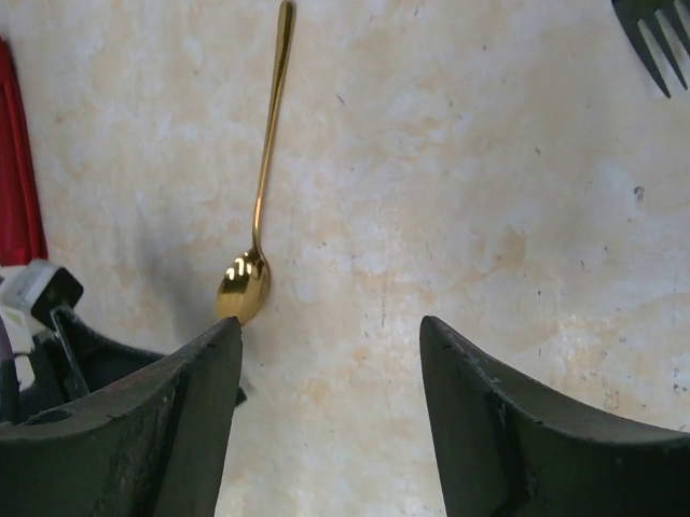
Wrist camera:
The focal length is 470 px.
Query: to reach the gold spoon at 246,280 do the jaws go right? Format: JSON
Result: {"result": false}
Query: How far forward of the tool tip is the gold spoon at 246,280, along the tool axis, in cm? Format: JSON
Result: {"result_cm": 11}
